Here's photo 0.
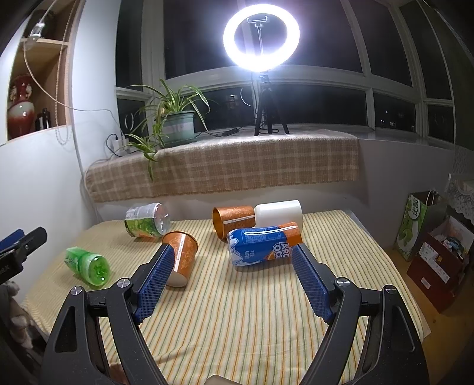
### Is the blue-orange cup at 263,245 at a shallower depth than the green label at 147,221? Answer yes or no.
yes

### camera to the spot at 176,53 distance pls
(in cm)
97.7

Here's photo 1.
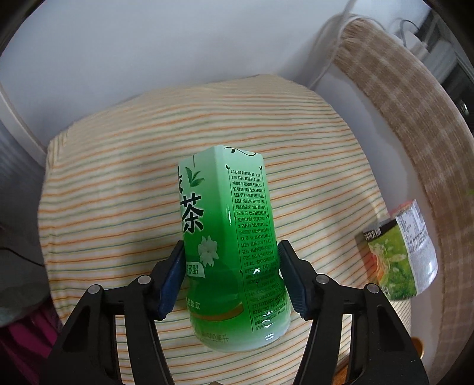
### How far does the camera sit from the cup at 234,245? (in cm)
9.0

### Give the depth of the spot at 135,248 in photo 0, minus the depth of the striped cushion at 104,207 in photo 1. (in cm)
24.8

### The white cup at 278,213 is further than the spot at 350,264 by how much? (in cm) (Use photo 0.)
8.8

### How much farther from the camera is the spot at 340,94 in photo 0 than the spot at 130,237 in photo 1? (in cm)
87.0

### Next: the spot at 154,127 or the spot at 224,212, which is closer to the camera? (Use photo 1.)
spot at 224,212

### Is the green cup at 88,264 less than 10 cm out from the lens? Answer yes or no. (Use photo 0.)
no

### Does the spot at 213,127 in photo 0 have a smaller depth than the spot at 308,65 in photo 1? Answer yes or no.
no

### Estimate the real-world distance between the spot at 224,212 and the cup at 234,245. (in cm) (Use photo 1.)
1.8

